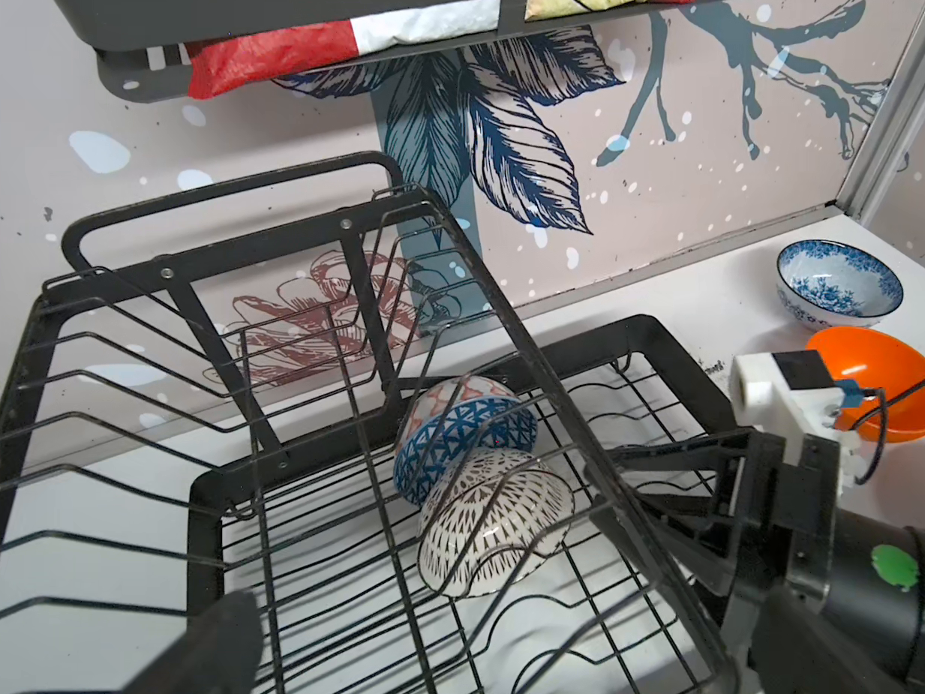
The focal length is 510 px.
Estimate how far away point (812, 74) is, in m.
0.59
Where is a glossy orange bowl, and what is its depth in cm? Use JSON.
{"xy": [862, 353], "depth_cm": 47.7}
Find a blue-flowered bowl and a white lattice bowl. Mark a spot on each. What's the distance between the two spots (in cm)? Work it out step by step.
Blue-flowered bowl: at (427, 453), depth ≈ 34.8 cm
White lattice bowl: at (537, 500), depth ≈ 33.9 cm
Gap in the image plane ≈ 8.0 cm
Depth gap = 34.8 − 33.9 = 0.9 cm
Total distance = √(gap in the image plane² + depth gap²) = √(8.0² + 0.9²) = 8.1 cm
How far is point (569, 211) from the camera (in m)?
0.58
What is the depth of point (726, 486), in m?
0.23
